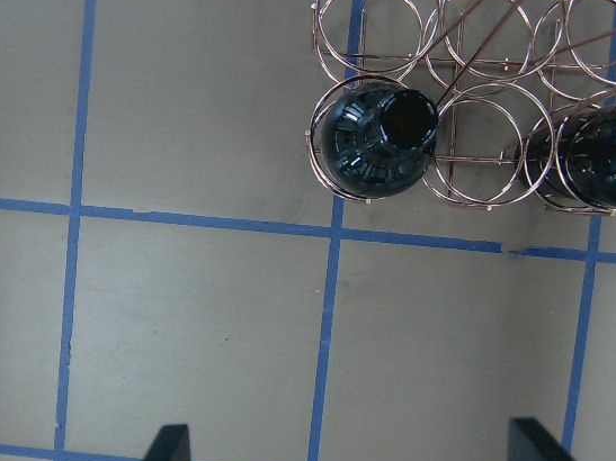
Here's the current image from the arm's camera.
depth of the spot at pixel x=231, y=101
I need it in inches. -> Around 18.9 in.
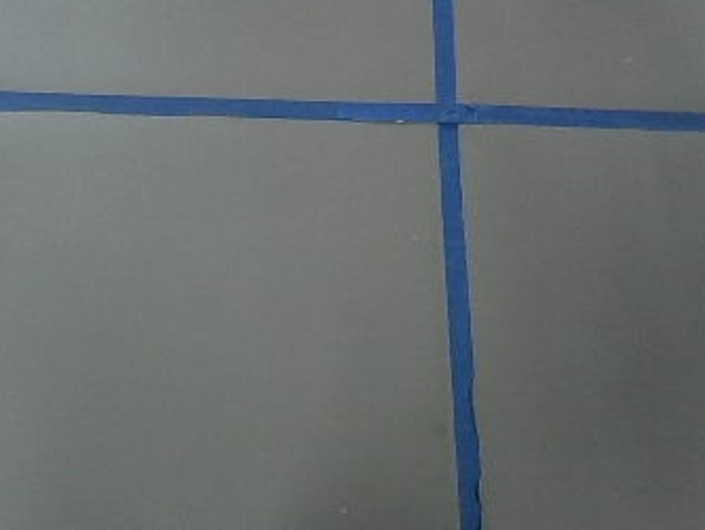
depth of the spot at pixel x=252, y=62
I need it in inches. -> Around 17.8 in.
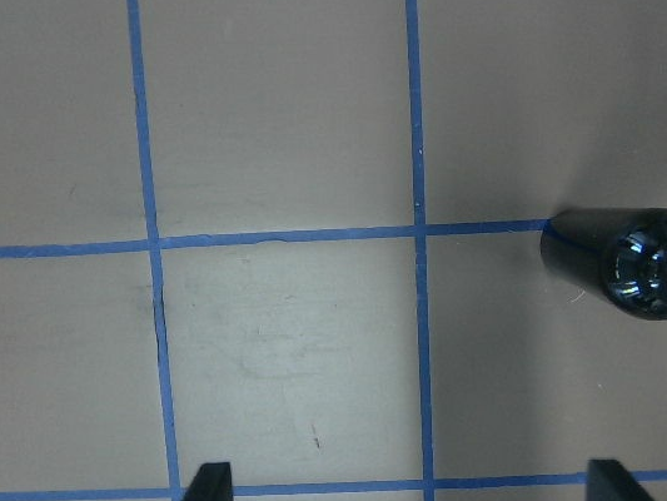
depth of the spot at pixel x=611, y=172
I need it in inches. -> Around 19.7 in.
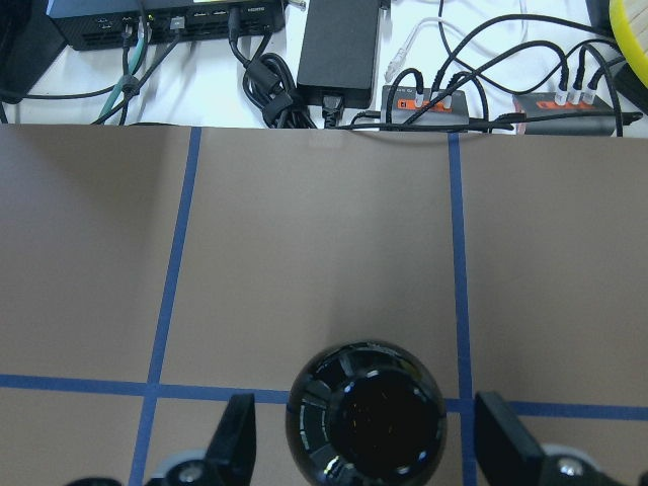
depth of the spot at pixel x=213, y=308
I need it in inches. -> Around 15.1 in.
